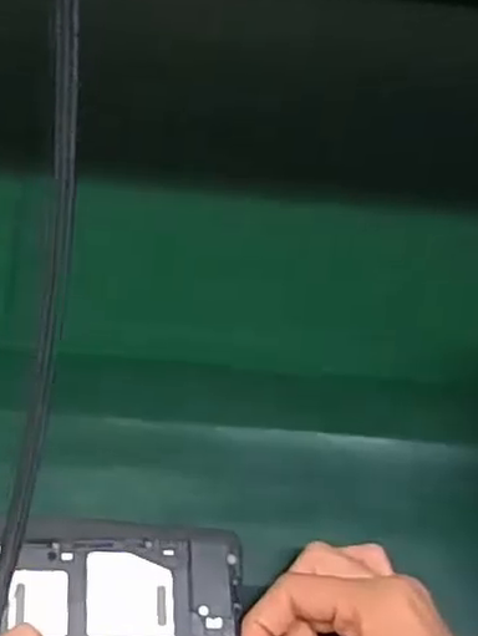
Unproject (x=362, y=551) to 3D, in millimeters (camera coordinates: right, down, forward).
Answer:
(63, 122, 426)

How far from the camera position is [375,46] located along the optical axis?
2.377 ft

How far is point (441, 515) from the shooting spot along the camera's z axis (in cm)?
47.4

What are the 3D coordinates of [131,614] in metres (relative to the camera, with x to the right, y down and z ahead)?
(-0.052, 0.145, 0.386)

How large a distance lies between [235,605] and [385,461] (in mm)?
131

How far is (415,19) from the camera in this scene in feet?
2.345

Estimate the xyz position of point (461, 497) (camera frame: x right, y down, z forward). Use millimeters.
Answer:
(123, 103, 478)

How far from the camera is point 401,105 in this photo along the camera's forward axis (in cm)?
73.2

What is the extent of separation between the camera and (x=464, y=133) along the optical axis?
72.5 centimetres

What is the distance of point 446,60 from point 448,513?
0.388m

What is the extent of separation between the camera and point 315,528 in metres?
0.467

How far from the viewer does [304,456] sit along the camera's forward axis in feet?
1.555

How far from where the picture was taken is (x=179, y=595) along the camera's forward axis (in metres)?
0.393

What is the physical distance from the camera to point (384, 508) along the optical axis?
1.552 feet
